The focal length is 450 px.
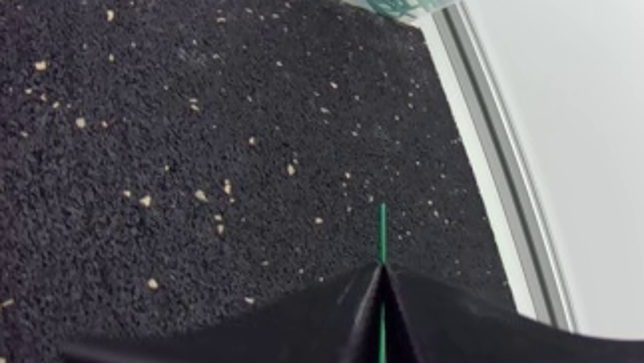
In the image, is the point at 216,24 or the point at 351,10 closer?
the point at 216,24

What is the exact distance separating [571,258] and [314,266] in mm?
401

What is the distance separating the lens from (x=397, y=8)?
0.43m

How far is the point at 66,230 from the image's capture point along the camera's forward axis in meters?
0.18

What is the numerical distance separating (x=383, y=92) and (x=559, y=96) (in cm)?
27.0

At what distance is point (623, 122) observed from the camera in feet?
1.48

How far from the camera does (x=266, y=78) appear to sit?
292 millimetres

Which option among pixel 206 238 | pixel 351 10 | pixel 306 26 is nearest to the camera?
pixel 206 238

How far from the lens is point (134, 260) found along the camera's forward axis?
7.70 inches

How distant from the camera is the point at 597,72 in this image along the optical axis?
466 mm

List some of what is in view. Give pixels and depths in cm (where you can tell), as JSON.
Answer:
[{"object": "mat", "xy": [68, 116], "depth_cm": 19.1}, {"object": "thin green cable tie", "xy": [381, 254]}]

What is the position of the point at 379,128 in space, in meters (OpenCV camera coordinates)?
(0.047, -0.043, 0.364)

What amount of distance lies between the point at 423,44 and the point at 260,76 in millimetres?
255

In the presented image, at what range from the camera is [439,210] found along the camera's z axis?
38.9 centimetres

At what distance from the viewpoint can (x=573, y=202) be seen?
0.50 metres

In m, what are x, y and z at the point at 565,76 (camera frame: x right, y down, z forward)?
(0.301, -0.130, 0.496)

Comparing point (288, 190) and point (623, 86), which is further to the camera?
point (623, 86)

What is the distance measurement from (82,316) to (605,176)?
0.54 m
